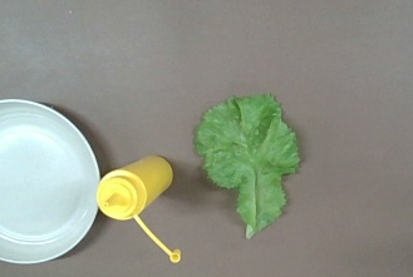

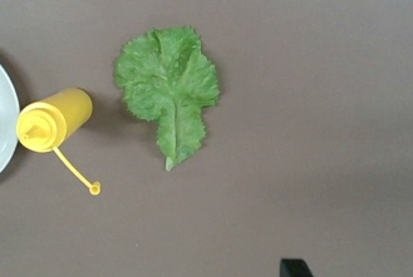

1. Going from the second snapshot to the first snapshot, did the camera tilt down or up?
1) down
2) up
2) up
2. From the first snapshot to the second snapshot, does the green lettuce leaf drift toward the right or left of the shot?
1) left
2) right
1) left
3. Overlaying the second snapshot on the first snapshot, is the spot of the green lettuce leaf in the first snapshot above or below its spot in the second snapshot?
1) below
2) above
1) below
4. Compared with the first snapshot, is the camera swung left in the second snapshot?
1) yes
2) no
2) no
